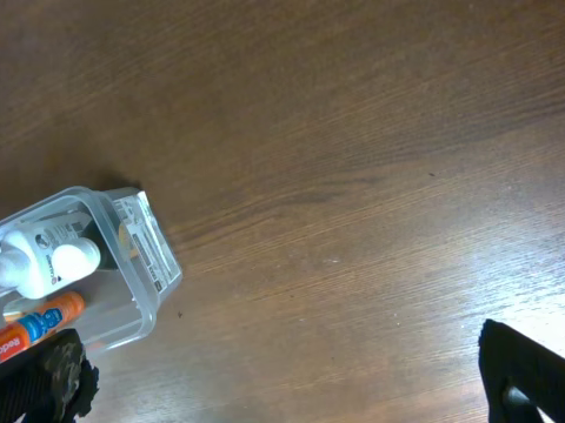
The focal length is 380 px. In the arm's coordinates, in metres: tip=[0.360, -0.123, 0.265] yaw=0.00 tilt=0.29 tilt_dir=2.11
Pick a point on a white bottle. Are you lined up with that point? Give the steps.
White bottle: pixel (22, 269)
Going straight down, the gripper lands at: (312, 196)
Error right in the picture ≈ -0.223 m
Error up in the picture ≈ -0.050 m
Picture right, in the arm's axes = (cos(yaw), sin(yaw)) = (cos(0.00), sin(0.00)) = (1.000, 0.000)
Picture up, in the arm's axes = (-sin(yaw), cos(yaw)) = (0.000, 1.000)
Move = error right · picture right + error up · picture up = -0.223 · (1.000, 0.000) + (-0.050) · (0.000, 1.000) = (-0.223, -0.050) m
New position = tip + move = (0.360, -0.123) + (-0.223, -0.050) = (0.137, -0.173) m
Length of the move = √((-0.223)² + (-0.050)²) = 0.229 m
Lined up (within 0.02 m)? 0.229 ≥ 0.02, so no
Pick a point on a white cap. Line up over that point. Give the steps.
White cap: pixel (77, 256)
Going straight down, the gripper lands at: (312, 196)
Error right in the picture ≈ -0.170 m
Error up in the picture ≈ -0.035 m
Picture right, in the arm's axes = (cos(yaw), sin(yaw)) = (cos(0.00), sin(0.00)) = (1.000, 0.000)
Picture up, in the arm's axes = (-sin(yaw), cos(yaw)) = (0.000, 1.000)
Move = error right · picture right + error up · picture up = -0.170 · (1.000, 0.000) + (-0.035) · (0.000, 1.000) = (-0.170, -0.035) m
New position = tip + move = (0.360, -0.123) + (-0.170, -0.035) = (0.190, -0.158) m
Length of the move = √((-0.170)² + (-0.035)²) = 0.174 m
Lined up before moving (within 0.02 m)? 0.174 ≥ 0.02, so no
